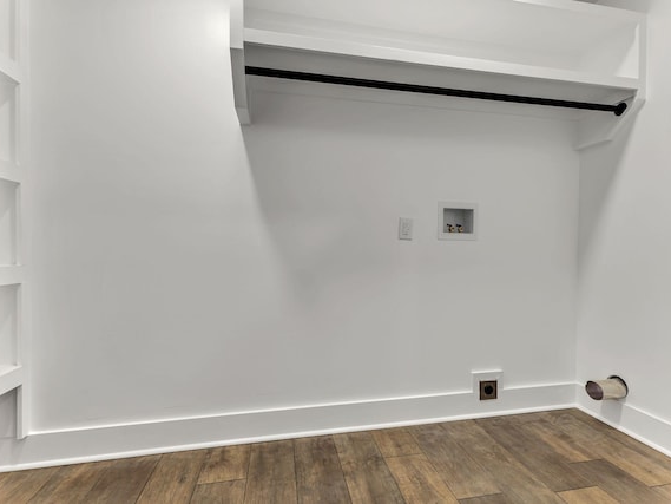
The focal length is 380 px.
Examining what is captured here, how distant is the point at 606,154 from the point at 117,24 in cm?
217

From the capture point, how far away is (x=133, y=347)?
59.9 inches

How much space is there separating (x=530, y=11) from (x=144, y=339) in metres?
2.02

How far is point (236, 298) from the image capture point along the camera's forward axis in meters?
1.60

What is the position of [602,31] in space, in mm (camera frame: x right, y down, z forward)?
(1160, -959, 1628)

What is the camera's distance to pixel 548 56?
1794 mm

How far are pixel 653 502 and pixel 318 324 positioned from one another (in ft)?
4.18

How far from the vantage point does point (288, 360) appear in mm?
1640

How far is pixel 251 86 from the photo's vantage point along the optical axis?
154 centimetres

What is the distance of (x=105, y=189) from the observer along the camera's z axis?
149 centimetres

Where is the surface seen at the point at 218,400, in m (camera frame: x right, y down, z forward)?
(-0.48, 0.62, 1.59)

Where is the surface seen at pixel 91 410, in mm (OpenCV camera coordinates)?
(-946, 613, 1494)

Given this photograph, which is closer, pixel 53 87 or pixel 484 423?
pixel 53 87

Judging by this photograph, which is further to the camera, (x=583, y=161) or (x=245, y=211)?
(x=583, y=161)

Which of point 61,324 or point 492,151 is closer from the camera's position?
point 61,324

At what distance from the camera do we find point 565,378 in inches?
75.1

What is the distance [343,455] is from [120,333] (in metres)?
1.00

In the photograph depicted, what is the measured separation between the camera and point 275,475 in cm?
135

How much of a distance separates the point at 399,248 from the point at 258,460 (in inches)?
40.7

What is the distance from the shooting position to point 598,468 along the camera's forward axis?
4.48 feet

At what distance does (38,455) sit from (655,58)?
2.88 m
